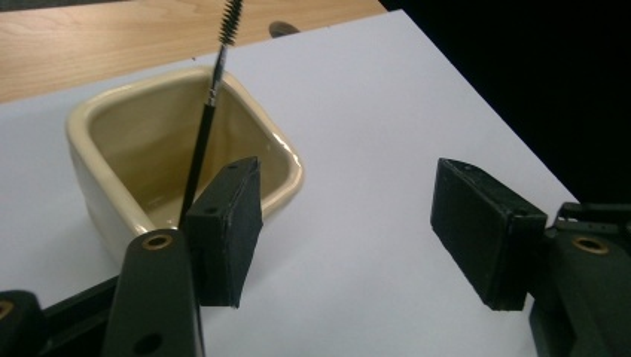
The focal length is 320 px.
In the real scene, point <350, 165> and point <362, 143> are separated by 3.8 centimetres, point to point.
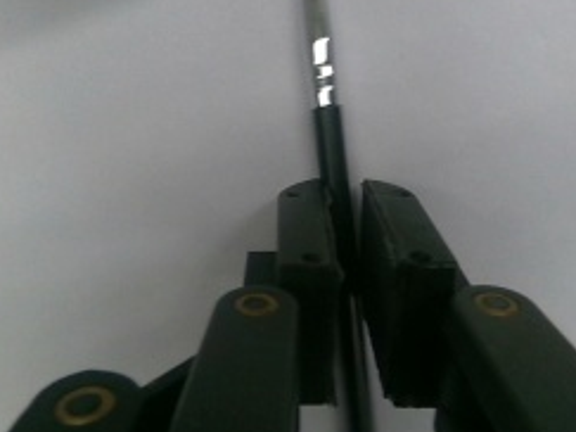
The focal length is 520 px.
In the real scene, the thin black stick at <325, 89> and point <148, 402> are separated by 7.1 centimetres, point to point.
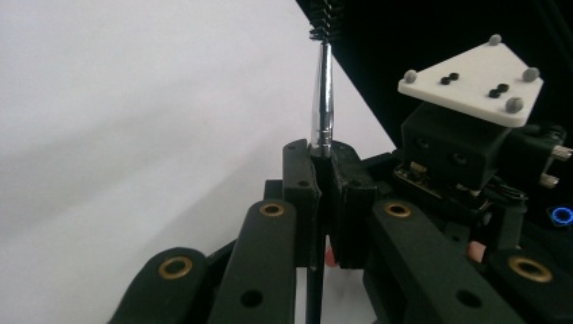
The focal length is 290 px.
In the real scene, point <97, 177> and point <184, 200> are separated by 4.5 centimetres, point to point.
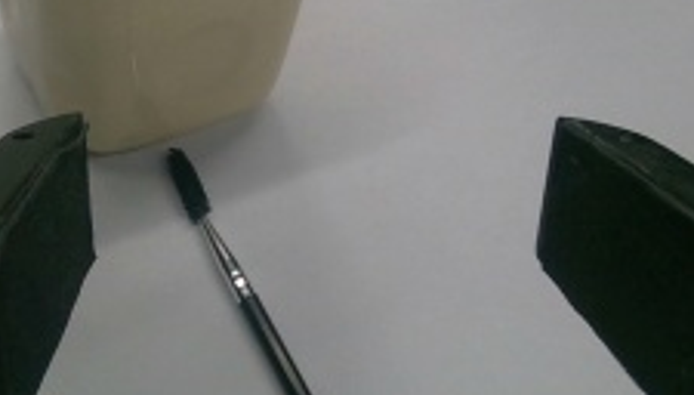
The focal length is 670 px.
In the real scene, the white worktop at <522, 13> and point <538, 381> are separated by 17.6 centimetres, point to point.
